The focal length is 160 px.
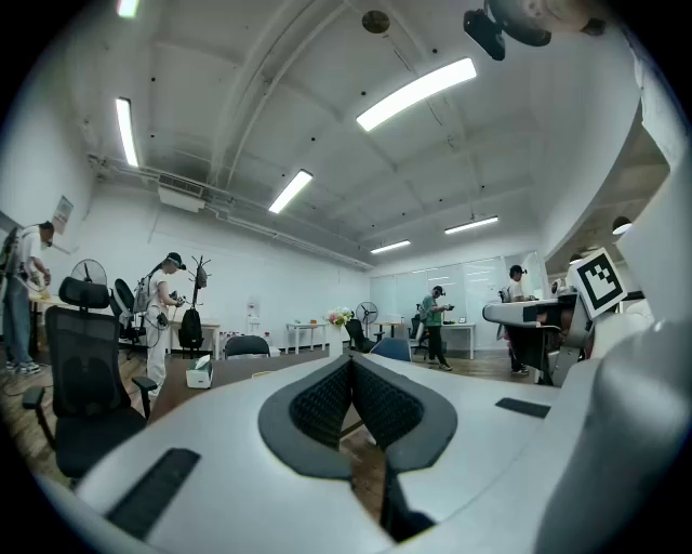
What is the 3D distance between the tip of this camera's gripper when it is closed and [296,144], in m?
3.107

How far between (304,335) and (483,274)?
486.5cm

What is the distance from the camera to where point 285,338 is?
3.525 meters

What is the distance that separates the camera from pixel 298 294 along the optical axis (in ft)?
13.194

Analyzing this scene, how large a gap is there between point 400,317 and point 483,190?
375.1 centimetres

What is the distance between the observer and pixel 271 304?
347.0 cm

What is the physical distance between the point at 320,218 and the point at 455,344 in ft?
15.937

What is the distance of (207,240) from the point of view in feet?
8.825

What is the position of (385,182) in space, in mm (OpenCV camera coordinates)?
(777, -1871, 2972)

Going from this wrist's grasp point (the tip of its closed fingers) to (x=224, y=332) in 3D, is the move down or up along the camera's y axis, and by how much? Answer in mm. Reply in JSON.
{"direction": "down", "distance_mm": 1057}

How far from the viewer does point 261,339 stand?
4.828 feet

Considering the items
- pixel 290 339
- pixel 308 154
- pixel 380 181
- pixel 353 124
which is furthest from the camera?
pixel 290 339

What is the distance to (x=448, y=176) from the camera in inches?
107.84

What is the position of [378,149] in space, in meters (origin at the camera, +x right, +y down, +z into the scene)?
(0.545, -2.124, 2.335)

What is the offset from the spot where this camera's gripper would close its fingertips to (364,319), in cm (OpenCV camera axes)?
(58.9, 139.5, 511.0)

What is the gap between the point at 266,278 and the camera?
3.506 meters

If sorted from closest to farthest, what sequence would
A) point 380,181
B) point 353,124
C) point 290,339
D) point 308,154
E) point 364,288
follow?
point 353,124
point 308,154
point 380,181
point 290,339
point 364,288

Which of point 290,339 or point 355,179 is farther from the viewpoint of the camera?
point 290,339

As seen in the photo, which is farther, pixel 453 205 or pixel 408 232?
pixel 408 232

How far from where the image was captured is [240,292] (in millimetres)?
3040

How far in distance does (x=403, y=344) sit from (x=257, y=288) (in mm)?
3161

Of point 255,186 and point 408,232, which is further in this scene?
point 408,232

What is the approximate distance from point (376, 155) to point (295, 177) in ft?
4.773

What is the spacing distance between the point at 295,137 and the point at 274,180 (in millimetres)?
1100

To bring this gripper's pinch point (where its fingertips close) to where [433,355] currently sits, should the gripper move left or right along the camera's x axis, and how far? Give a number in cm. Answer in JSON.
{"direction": "right", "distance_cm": 162.0}

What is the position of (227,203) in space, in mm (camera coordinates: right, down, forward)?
(-2300, -1387, 2604)

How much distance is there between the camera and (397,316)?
4252mm
